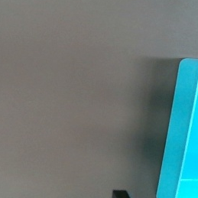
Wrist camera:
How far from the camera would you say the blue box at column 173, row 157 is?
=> Close to 56.9 centimetres.
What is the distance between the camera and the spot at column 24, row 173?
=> It's about 60.3 centimetres away.
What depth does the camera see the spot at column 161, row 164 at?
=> Its depth is about 63.6 centimetres.
